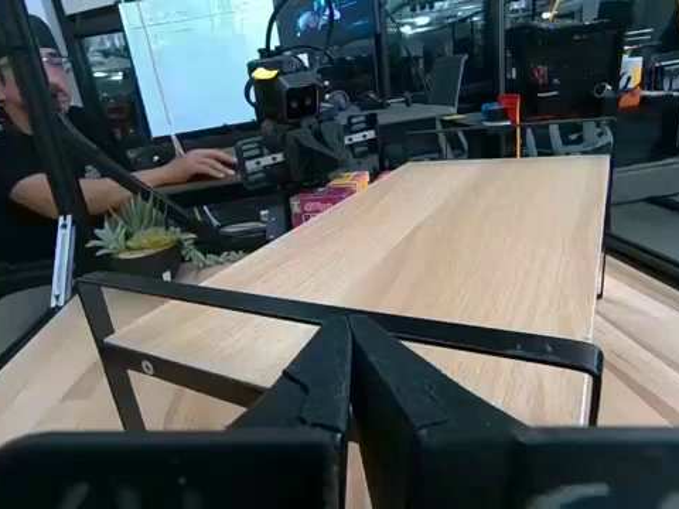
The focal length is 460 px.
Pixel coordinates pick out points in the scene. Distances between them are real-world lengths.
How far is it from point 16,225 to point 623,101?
9.252 ft

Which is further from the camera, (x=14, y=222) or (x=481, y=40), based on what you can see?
(x=481, y=40)

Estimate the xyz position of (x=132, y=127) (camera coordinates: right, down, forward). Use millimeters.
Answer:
(-1657, -1012, 3550)

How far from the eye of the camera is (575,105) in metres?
2.44

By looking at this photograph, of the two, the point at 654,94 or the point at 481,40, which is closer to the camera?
the point at 654,94

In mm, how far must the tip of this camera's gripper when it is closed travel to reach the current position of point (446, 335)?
59

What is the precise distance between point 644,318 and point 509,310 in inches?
12.62

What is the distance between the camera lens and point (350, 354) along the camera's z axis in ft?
0.28

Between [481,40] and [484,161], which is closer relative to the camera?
[484,161]

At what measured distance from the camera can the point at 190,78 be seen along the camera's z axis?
3.36 metres

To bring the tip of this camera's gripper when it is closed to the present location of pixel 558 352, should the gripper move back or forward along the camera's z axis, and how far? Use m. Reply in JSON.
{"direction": "forward", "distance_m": 0.033}

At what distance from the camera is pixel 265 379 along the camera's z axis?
170 millimetres

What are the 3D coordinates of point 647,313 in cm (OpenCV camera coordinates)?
(29.1, 5.6, 45.2)

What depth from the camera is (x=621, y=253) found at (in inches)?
23.02

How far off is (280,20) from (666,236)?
8.730 ft

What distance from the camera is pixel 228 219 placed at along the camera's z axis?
38.39 inches

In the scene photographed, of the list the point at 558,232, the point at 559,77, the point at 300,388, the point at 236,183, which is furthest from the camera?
the point at 559,77

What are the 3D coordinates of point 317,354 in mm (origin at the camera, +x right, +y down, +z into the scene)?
(-4, 18, 82)

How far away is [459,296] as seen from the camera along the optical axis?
22.2 centimetres

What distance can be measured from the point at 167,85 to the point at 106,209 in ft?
9.93

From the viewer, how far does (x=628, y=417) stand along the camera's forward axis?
13.01 inches

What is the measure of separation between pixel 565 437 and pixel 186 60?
12.358 ft

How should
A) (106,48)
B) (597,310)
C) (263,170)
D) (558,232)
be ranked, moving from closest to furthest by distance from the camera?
(558,232) → (597,310) → (263,170) → (106,48)

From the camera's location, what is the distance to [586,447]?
3.6 cm

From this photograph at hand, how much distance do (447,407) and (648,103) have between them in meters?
3.11

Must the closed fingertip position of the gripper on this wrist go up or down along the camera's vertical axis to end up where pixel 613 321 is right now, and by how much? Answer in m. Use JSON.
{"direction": "down", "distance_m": 0.044}

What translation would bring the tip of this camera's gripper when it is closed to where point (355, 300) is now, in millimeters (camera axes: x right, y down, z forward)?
(5, 4, 119)
